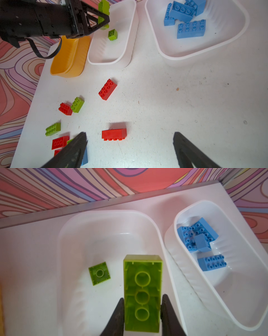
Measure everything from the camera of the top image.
1. How far away does the red lego located at x=113, y=134 sit from the point where this was shot (centimetres)? Just the number.
25
2. How far is it from point x=64, y=46 over to point x=213, y=78 (centimetres)? Just the number.
64
3. Which sits closer to the camera, point x=64, y=46 or point x=111, y=144, in this frame?
point x=111, y=144
4. Report the point-to-point distance between the red lego located at x=113, y=134 and point x=142, y=153. In centimetres, please. Just the number.
8
5. Estimate how far from the lens point x=182, y=36 is. In centimetres, please. Just the number.
27
